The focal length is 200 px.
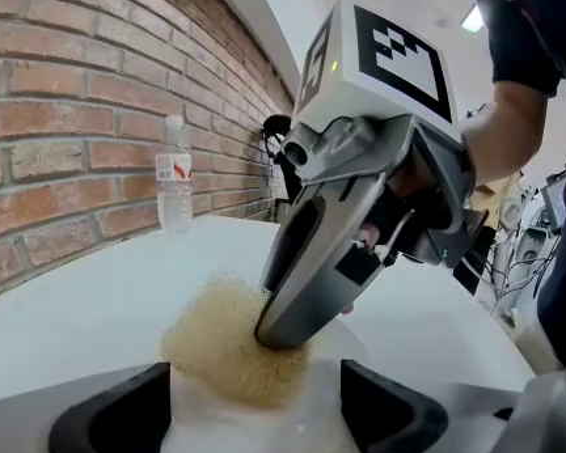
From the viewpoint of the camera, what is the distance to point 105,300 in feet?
0.47

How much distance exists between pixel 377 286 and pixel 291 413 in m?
0.21

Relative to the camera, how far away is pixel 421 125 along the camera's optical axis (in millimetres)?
89

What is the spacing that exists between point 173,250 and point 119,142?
8.94 inches

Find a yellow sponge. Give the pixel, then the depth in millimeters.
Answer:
(227, 341), 104 millimeters

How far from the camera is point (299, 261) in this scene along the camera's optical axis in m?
0.12

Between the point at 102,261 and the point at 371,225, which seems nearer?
the point at 371,225

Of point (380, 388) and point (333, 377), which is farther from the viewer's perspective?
point (333, 377)

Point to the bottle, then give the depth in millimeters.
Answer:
(174, 176), 342 millimeters

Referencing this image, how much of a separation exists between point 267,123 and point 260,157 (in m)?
0.17

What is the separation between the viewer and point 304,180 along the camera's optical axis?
0.16 meters

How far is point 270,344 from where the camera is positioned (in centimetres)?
10.9

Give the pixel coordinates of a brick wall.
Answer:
[9, 131]

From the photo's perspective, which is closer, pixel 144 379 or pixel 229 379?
pixel 144 379

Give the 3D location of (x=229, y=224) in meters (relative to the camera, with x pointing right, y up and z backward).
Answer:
(-0.133, 0.007, -0.490)

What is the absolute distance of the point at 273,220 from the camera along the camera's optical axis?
4.303 ft

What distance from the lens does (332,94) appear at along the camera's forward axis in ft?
0.34

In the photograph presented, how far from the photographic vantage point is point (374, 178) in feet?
0.34

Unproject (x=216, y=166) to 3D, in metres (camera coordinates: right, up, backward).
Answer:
(-0.206, 0.196, -0.616)

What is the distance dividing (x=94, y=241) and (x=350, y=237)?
378mm
